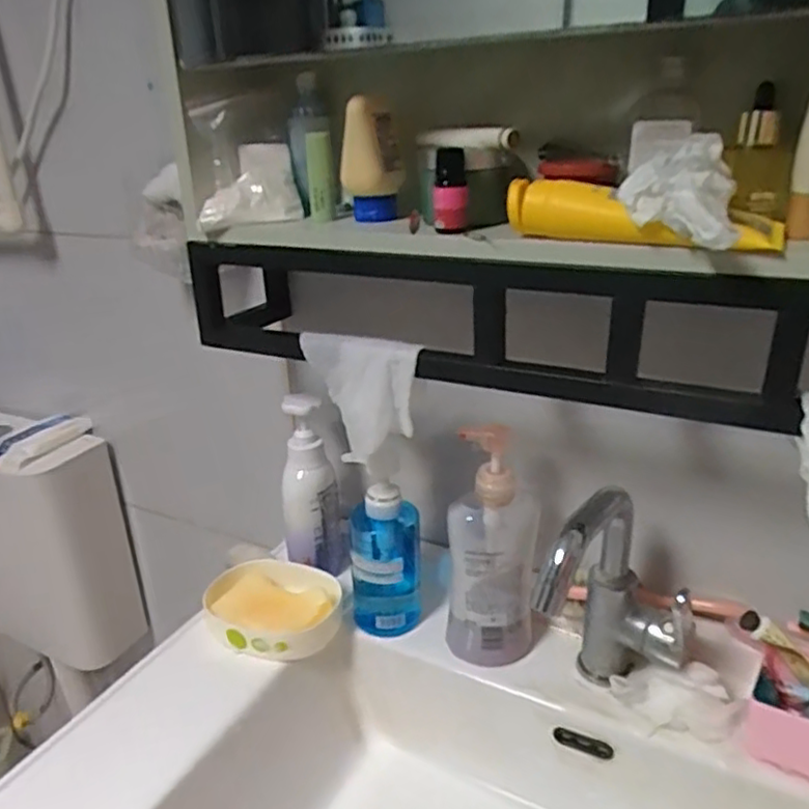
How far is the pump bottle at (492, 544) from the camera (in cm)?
65.1
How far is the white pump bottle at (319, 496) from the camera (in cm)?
75.7
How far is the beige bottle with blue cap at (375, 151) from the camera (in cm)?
59.1
